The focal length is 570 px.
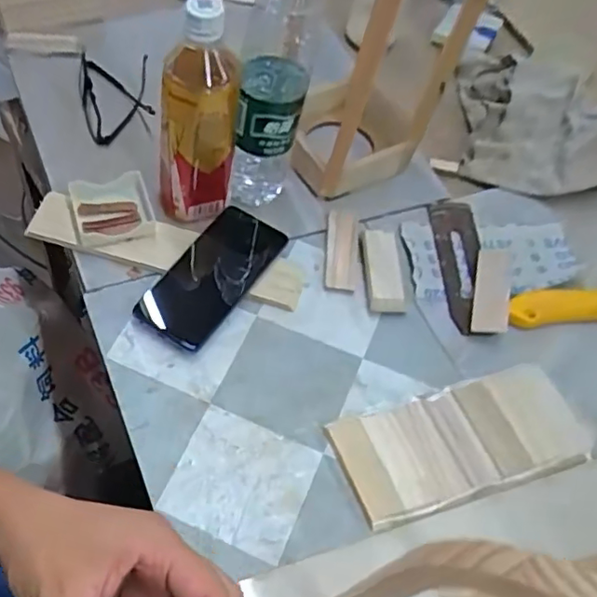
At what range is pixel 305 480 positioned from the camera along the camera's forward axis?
0.459 meters

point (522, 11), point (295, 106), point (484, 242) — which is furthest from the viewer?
point (522, 11)

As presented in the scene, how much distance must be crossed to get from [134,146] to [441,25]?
1.312ft

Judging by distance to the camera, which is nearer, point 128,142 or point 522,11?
point 128,142

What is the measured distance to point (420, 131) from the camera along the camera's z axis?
0.673 meters

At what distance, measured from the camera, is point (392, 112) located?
2.308 ft

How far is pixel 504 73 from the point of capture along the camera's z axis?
76.9cm

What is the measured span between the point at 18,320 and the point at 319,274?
0.455 m

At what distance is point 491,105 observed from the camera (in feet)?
2.419

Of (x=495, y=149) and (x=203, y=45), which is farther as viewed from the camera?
(x=495, y=149)

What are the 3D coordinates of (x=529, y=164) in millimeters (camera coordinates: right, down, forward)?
(227, -125, 710)

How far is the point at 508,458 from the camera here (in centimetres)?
49.1

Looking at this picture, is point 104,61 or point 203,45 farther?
point 104,61

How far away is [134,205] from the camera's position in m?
0.587

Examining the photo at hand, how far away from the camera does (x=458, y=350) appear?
1.851 ft

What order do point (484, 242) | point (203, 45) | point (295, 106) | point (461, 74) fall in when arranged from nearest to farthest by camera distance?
point (203, 45), point (295, 106), point (484, 242), point (461, 74)

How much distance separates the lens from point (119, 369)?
48.6 centimetres

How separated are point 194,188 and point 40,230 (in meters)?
0.158

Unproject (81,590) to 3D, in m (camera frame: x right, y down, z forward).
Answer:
(-0.099, 0.135, 0.228)

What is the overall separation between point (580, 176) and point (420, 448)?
0.357m

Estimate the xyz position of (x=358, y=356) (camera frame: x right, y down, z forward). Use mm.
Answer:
(50, 58, 541)

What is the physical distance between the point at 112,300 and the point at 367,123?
346mm

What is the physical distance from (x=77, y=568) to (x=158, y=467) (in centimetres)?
20.7
